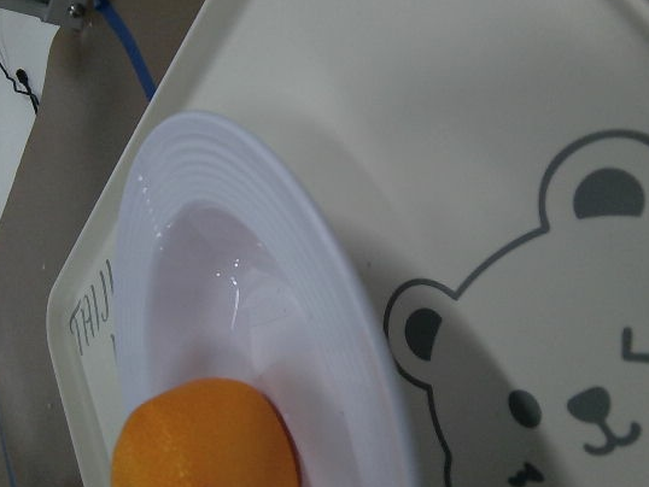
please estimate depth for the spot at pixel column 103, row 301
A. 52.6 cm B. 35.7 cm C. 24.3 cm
B.
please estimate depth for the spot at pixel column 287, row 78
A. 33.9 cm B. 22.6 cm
B.
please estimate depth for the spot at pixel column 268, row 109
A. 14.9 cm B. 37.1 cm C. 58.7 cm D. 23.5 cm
D.
